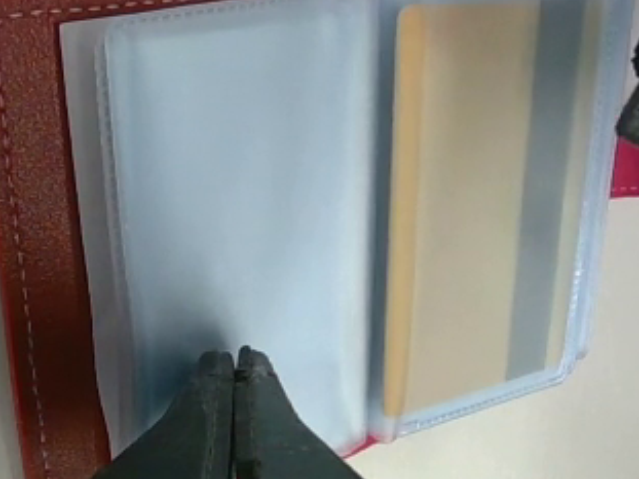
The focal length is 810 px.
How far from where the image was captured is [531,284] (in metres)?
0.189

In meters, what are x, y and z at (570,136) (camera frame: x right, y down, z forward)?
(0.054, -0.022, 0.182)

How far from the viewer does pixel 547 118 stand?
0.177 metres

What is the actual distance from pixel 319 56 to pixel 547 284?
0.272 feet

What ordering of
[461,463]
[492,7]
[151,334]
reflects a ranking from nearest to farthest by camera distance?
[151,334] < [492,7] < [461,463]

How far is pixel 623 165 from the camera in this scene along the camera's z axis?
0.214m

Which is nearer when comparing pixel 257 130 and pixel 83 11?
pixel 83 11

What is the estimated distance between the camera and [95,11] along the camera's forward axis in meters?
0.119

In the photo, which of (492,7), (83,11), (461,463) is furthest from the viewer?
(461,463)

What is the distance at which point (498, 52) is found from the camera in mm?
164

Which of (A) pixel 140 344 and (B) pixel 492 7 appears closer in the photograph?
(A) pixel 140 344

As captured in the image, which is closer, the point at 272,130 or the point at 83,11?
the point at 83,11

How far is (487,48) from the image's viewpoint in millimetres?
162

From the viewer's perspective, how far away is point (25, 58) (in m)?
0.114

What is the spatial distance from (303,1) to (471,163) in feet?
0.168

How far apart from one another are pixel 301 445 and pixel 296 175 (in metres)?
0.063

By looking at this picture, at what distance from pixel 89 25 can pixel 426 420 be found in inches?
4.45

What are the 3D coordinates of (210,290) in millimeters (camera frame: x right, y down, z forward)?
(-20, 9, 143)

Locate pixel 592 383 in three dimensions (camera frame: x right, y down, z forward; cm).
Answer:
(8.2, 4.4, 25.2)

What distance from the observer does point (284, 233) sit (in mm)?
150

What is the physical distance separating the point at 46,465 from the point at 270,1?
88 mm

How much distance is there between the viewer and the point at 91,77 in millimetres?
120

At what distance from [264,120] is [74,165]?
0.113ft
